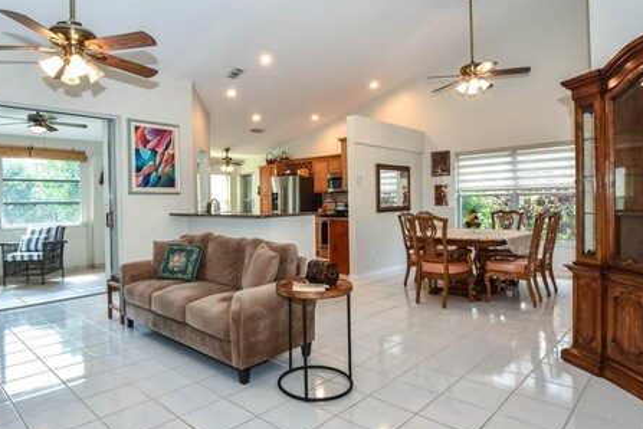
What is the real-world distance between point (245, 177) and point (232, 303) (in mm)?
8109

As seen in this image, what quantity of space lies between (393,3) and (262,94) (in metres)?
2.58

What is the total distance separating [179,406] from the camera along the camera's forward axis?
2.58 metres

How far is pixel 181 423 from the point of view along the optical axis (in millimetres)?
2397

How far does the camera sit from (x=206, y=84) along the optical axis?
6088 mm

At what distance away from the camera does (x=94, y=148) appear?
748cm

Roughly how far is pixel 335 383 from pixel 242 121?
6039 mm

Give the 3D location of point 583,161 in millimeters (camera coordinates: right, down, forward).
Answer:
(1983, -420, 3384)

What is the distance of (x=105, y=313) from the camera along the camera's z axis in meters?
4.53

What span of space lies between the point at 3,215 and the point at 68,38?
5946 mm

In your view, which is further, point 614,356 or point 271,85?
point 271,85

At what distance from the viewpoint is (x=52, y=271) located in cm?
653

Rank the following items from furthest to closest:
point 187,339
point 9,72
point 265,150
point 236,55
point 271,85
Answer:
point 265,150, point 271,85, point 236,55, point 9,72, point 187,339

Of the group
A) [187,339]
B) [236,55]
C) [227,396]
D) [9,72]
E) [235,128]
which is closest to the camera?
[227,396]

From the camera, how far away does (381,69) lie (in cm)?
711

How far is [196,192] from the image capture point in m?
6.23

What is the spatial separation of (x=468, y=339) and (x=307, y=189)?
214 inches

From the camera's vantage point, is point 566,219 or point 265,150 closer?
point 566,219

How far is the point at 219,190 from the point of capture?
10619mm

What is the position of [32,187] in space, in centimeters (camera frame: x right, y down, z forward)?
(-525, -48, 695)

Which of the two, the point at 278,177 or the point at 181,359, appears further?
the point at 278,177

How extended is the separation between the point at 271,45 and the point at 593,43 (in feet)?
11.7

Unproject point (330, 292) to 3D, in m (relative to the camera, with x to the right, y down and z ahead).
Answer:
(0.04, 0.49, 2.71)
